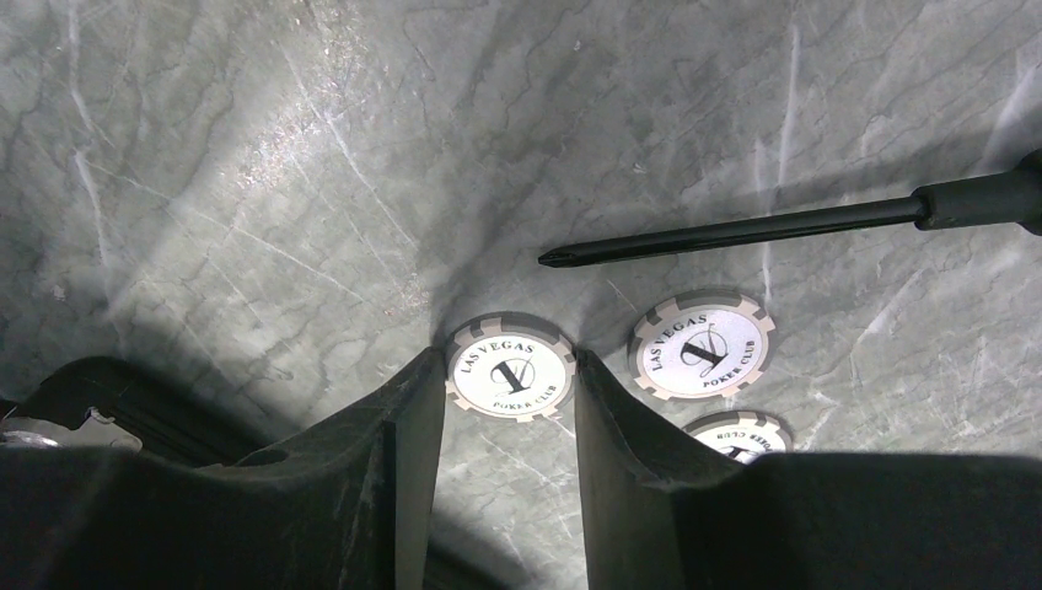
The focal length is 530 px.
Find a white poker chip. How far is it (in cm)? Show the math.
Pixel: (699, 343)
Endpoints: (629, 345), (769, 345)
Size in the image = 769 − 629 = 140 px
Real size ≈ 3.8 cm
Distance from the camera = focal length × real size ÷ size in the image = 530 × 3.8 ÷ 140 = 14.4 cm
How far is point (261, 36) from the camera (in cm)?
10.1
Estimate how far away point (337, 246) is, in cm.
13.0
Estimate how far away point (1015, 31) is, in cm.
9.8
